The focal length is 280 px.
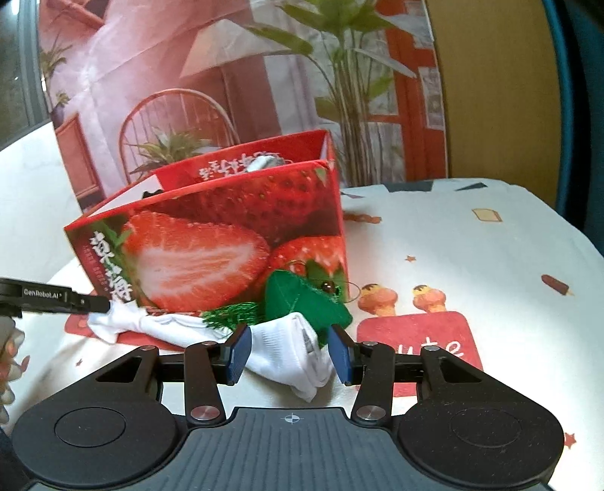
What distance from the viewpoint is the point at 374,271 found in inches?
11.26

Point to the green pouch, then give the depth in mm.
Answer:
[302,301], 194 mm

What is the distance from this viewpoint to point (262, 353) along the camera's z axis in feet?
0.51

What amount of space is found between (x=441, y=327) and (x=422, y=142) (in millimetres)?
532

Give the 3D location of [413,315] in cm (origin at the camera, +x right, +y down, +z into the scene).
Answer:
(10.6, 4.5, 22.0)

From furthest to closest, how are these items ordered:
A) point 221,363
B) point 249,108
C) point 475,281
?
point 249,108
point 475,281
point 221,363

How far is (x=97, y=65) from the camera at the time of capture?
1.849 ft

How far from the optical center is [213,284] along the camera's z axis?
262mm

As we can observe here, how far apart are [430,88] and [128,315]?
0.71 m

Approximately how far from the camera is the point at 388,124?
564 mm

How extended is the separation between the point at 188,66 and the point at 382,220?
0.62m

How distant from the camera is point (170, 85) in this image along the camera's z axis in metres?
0.60

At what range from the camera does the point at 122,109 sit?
0.65 metres

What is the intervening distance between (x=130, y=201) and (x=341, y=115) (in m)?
0.49

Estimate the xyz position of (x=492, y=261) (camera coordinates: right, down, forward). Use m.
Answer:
(0.223, -0.002, 0.249)

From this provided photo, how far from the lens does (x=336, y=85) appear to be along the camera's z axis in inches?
21.40

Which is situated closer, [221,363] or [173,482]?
[173,482]

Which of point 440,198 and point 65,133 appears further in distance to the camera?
point 65,133
